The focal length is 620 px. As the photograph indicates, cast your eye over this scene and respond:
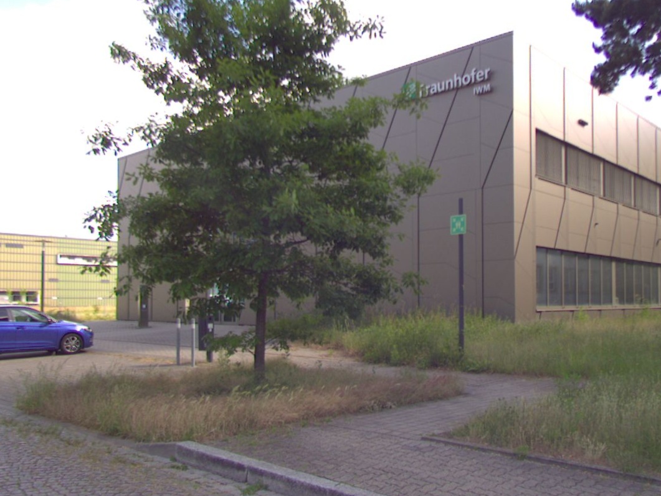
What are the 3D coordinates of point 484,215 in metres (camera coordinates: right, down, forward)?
(5.25, -1.05, 20.90)

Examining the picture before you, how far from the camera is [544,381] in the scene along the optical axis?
428 inches

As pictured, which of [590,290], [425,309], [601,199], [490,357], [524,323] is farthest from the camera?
[590,290]

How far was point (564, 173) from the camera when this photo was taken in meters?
23.4

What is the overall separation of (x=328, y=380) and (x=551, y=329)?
10.3m

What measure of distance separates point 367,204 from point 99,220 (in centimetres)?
375

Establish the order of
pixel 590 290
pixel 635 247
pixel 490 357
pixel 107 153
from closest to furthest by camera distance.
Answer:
pixel 107 153 → pixel 490 357 → pixel 635 247 → pixel 590 290

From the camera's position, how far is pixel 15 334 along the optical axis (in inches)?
692

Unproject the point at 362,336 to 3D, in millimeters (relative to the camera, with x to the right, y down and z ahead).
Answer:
(919, 2448, 17559)

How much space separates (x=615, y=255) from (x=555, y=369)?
16760 millimetres

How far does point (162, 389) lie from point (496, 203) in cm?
1404

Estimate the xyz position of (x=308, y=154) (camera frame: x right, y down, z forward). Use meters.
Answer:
(-0.32, -1.34, 9.31)

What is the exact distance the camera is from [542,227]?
2151 cm

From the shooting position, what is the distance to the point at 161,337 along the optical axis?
25495 mm

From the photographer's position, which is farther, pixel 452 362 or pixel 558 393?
pixel 452 362

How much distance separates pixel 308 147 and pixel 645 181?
26.2 m

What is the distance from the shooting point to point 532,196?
68.8 feet

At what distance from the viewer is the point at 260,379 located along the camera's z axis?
31.8 ft

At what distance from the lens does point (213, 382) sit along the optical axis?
10.1m

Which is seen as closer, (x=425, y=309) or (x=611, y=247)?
(x=425, y=309)

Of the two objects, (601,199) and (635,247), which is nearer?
(601,199)

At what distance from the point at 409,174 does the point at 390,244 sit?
129cm

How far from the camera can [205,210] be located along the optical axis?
375 inches
